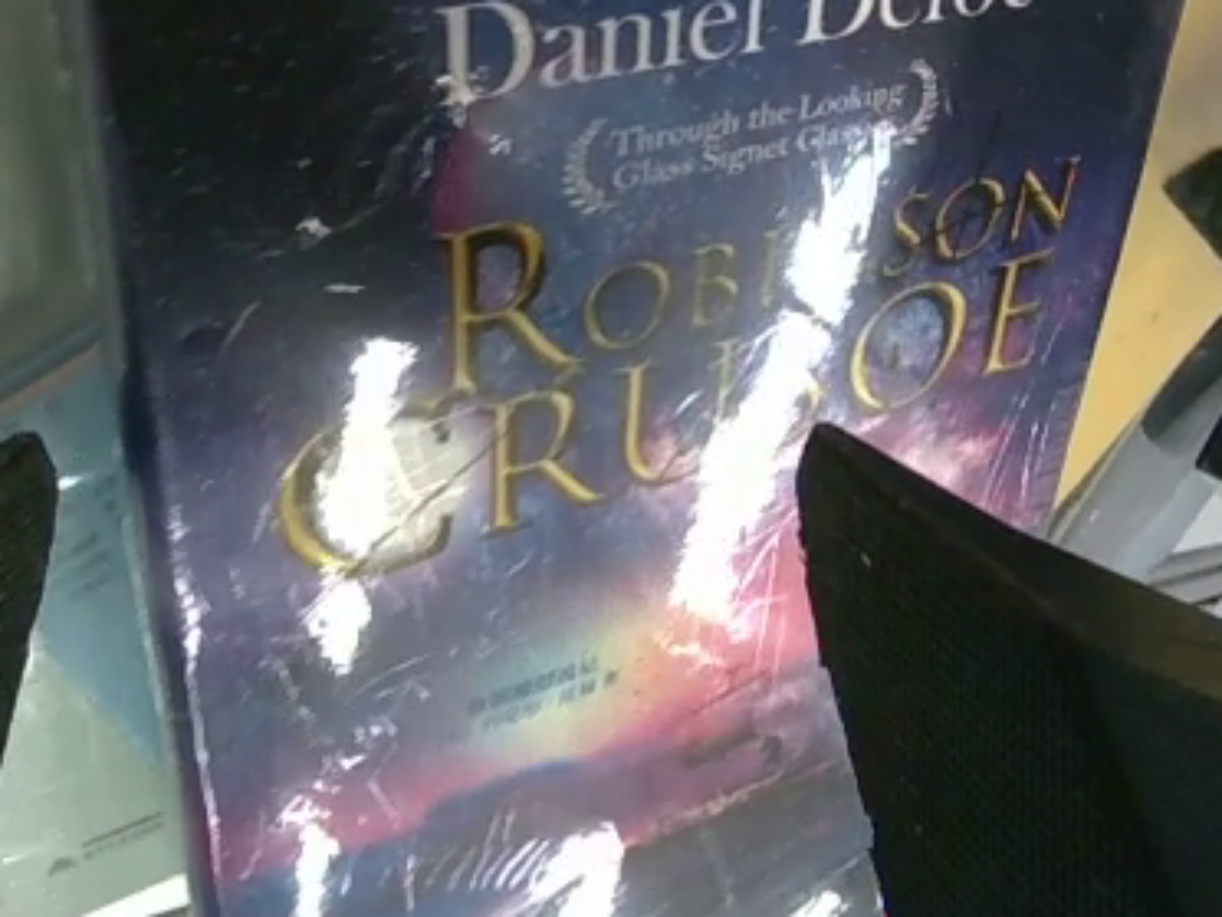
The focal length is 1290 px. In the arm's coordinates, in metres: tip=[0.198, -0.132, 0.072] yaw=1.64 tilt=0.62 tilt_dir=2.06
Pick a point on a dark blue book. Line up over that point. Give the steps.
Dark blue book: at (560, 172)
Going straight down, the gripper lands at: (402, 442)
Gap right in the image ≈ 0.022 m
Gap up in the image ≈ 0.029 m
Image right, in the arm's axes = (cos(yaw), sin(yaw)) = (cos(1.64), sin(1.64)) = (-0.069, 0.998)
Image up, in the arm's axes = (-sin(yaw), cos(yaw)) = (-0.998, -0.069)
Move = gap right × image right + gap up × image up = 0.022 × (-0.069, 0.998) + 0.029 × (-0.998, -0.069) = (-0.030, 0.020) m
Goal = tip + move = (0.198, -0.132) + (-0.030, 0.020) = (0.168, -0.112) m
Length of the move = √((-0.030)² + 0.020²) = 0.036 m
Already lined up (within 0.02 m)? 0.036 ≥ 0.02, so no
